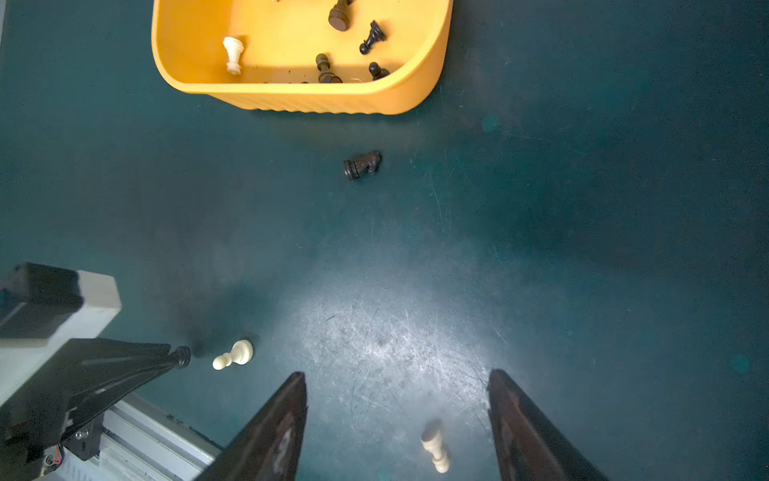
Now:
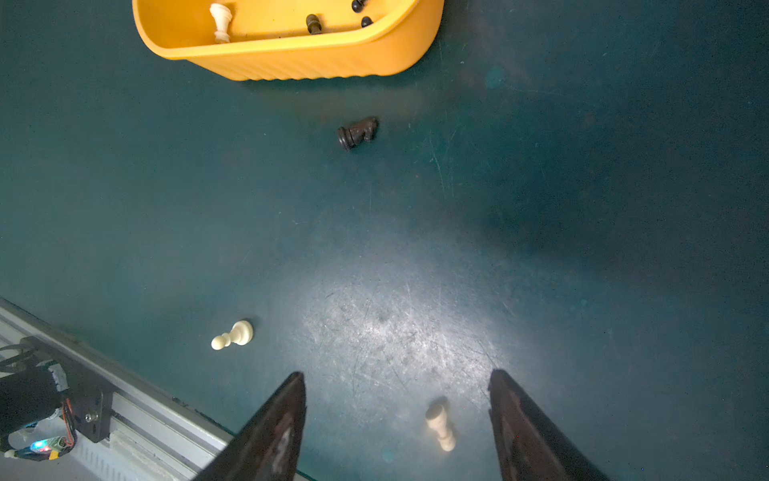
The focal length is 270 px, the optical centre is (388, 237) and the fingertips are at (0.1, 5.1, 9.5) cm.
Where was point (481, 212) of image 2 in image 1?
[477, 244]
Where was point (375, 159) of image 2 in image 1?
[377, 190]
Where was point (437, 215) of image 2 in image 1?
[436, 246]
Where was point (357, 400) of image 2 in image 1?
[354, 421]
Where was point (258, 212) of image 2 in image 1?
[263, 235]
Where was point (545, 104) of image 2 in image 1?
[536, 149]
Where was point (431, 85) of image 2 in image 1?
[431, 126]
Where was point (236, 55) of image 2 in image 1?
[254, 93]
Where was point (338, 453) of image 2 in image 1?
[334, 473]
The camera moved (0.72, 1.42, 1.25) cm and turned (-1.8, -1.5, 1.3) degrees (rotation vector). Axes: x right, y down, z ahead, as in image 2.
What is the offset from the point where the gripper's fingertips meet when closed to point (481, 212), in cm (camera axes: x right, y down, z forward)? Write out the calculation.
Match in image 1: (477, 244)
Lens distortion: small, but non-square pixels can throw off triangulation
Depth ~ 19.8 cm
Right of the camera = (x - centre x) * depth / focal length = (481 - 388) * 19.8 / 270 = 6.8 cm
Down from the camera = (y - centre y) * depth / focal length = (212 - 237) * 19.8 / 270 = -1.8 cm
Offset = (right, down, depth) - fingertips = (6.8, -1.8, 19.8) - (0.1, 5.1, 9.5) = (6.7, -6.9, 10.3) cm
Between the fingers? no
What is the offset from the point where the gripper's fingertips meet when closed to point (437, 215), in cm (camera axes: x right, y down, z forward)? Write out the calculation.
Match in image 1: (436, 246)
Lens distortion: small, but non-square pixels can throw off triangulation
Depth ~ 20.8 cm
Right of the camera ~ 3.8 cm
Down from the camera ~ -1.5 cm
Offset = (right, down, depth) - fingertips = (3.8, -1.5, 20.8) - (0.1, 5.1, 9.5) = (3.7, -6.6, 11.3) cm
Between the fingers? no
